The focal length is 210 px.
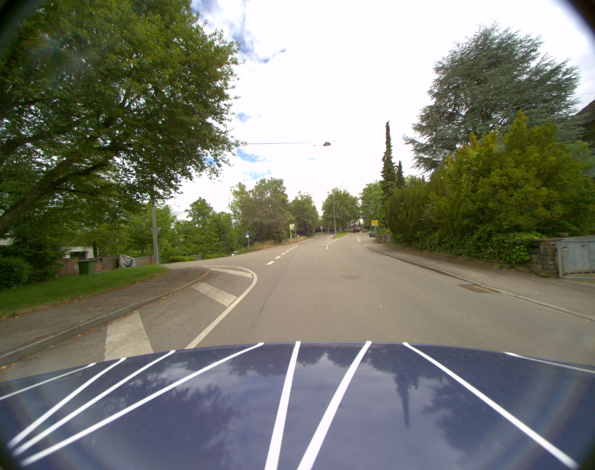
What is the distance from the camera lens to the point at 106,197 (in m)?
8.60

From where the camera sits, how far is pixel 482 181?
25.6ft

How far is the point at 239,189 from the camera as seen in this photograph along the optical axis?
39.6 metres

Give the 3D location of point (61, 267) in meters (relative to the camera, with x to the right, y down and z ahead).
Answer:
(-13.53, 1.71, 11.93)

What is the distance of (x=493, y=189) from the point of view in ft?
22.0

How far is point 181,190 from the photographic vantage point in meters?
8.73

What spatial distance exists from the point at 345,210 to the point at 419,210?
65.4 m

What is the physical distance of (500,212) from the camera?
682cm

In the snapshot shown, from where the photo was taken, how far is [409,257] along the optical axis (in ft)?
47.0

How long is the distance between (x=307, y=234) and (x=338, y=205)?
23902 mm

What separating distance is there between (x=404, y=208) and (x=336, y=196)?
6643cm

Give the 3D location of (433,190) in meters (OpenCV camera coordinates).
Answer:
(7.31, -2.54, 11.33)

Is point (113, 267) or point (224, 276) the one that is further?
point (113, 267)

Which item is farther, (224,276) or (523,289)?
(224,276)

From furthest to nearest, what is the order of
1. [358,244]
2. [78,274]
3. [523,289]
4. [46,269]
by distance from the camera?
1. [358,244]
2. [78,274]
3. [46,269]
4. [523,289]

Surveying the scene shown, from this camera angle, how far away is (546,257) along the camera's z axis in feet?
18.9

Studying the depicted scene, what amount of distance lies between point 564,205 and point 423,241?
5729 millimetres

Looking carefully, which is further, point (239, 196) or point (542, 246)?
point (239, 196)

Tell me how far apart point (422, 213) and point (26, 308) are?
16.1 m

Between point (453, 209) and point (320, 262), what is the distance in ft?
26.1

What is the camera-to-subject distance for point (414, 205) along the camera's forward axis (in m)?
12.6

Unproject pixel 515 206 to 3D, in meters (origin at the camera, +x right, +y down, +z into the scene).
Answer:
(6.64, -0.96, 6.41)

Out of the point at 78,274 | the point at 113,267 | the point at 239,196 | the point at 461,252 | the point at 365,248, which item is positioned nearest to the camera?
the point at 461,252
